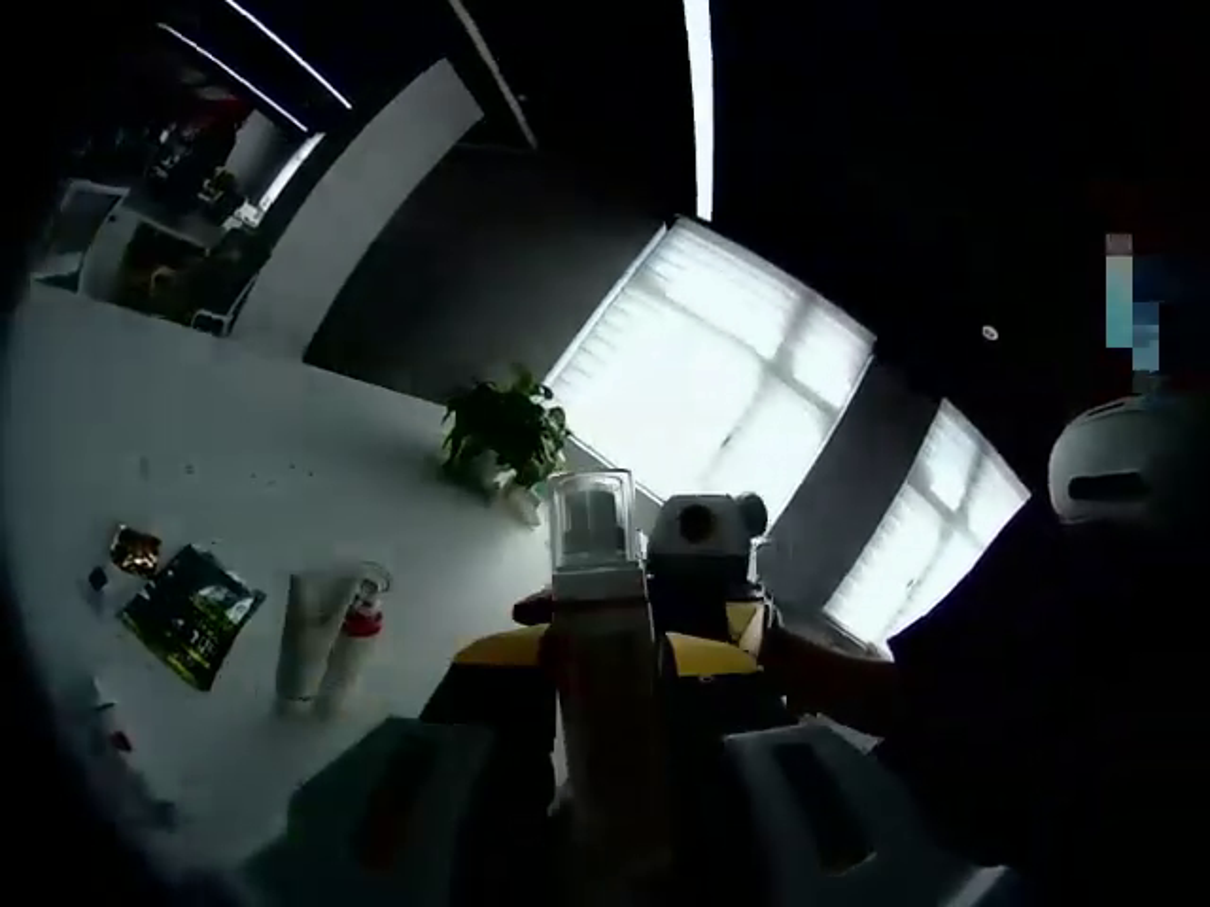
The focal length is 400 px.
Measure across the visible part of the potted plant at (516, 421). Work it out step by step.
Real size ~ 35.0 cm
Edges: (478, 486), (539, 383)
Size in the image = sqrt((539 - 478)**2 + (486 - 383)**2) = 120 px
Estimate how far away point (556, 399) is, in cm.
265.7
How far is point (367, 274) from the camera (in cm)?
281.5
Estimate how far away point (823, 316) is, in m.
2.389
